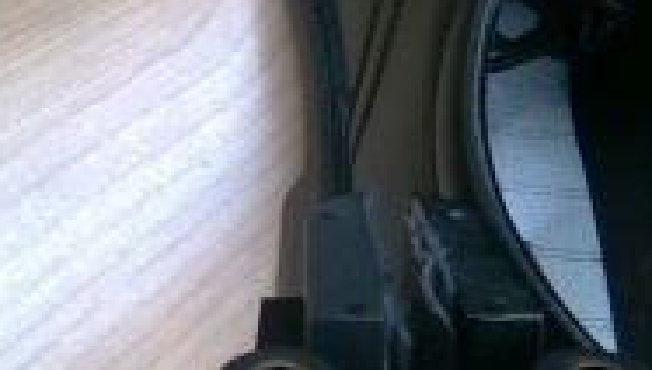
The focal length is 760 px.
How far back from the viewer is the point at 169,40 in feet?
0.620

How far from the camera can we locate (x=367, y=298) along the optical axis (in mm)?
81

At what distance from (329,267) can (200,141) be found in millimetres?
102

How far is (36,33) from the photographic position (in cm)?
17.8

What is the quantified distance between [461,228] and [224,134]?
0.331 feet

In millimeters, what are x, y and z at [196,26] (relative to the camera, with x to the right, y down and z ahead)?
(-32, -39, 193)

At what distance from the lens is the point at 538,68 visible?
0.209m

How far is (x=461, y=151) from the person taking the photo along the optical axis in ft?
0.346

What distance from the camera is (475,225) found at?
0.095 meters

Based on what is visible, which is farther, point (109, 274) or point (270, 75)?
point (270, 75)

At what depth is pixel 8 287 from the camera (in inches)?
6.16

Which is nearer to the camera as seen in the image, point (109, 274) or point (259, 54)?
point (109, 274)

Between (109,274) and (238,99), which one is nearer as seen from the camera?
(109,274)

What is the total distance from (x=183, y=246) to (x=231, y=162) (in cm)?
2.4

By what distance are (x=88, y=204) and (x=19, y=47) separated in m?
0.041

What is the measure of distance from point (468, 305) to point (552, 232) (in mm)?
126

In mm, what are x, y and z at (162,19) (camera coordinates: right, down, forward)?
(-41, -41, 190)

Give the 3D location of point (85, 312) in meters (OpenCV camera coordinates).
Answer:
(-0.052, 0.027, 0.160)

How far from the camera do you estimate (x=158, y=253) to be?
16.9cm

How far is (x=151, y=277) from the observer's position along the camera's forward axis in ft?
0.548

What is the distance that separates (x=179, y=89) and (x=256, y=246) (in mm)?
43
